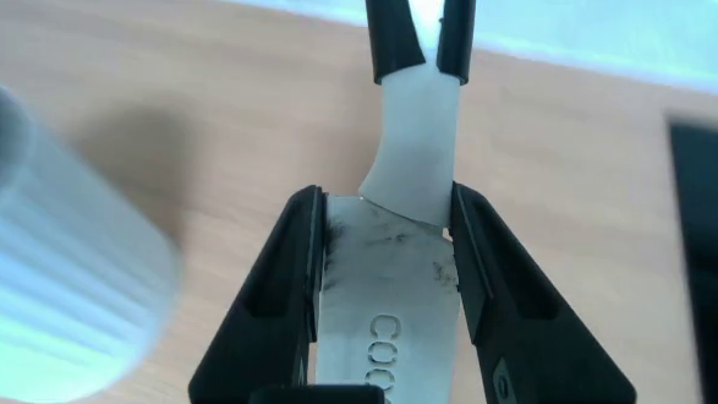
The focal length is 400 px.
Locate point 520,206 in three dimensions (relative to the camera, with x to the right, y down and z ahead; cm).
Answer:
(17.4, 0.5, 43.0)

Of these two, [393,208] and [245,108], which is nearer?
[393,208]

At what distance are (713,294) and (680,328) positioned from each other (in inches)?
1.98

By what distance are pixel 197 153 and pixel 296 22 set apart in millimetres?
230

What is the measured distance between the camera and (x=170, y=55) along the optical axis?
53.2 centimetres

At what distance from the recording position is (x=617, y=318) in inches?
14.77

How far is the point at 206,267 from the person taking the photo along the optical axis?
422 mm

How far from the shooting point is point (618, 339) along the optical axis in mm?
369

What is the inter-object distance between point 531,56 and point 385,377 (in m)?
0.508

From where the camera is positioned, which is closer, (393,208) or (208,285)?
(393,208)

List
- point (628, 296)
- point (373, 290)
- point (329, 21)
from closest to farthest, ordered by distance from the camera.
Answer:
point (373, 290) < point (628, 296) < point (329, 21)

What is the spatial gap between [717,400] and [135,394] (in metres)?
0.526

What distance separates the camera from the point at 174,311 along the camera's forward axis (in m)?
0.403

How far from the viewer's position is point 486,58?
1.673 ft

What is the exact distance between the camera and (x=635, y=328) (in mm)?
372

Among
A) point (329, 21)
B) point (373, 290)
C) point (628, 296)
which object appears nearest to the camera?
point (373, 290)

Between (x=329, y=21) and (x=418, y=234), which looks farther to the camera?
(x=329, y=21)

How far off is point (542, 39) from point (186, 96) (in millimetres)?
456

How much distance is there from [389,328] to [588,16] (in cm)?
50.6

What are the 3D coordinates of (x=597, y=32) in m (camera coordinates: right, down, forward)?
(0.286, -0.204, 0.481)

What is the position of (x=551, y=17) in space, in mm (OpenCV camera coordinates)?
(231, -222, 482)

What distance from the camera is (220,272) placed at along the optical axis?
419 millimetres

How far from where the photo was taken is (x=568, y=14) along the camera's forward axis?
0.474m
